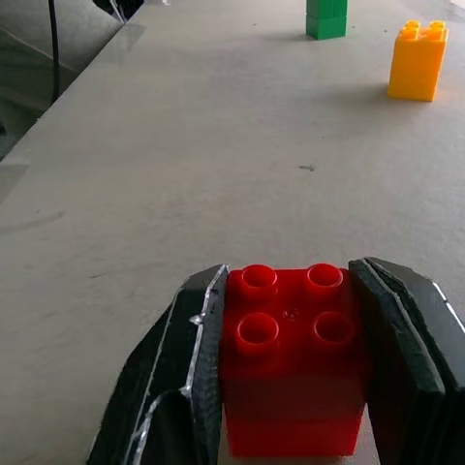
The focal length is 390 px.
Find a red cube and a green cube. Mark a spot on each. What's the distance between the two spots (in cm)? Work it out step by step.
Red cube: pixel (296, 363), depth ~ 7.5 cm
Green cube: pixel (331, 28), depth ~ 35.4 cm
Difference across the image ~ 22.4 cm
Depth difference = 35.4 - 7.5 = 27.9 cm
Distance = sqrt(difference across the image**2 + depth difference**2) = sqrt(22.4**2 + 27.9**2) = 35.8 cm
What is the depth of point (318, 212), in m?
0.170
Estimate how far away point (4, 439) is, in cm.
10.7
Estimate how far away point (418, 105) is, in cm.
24.2
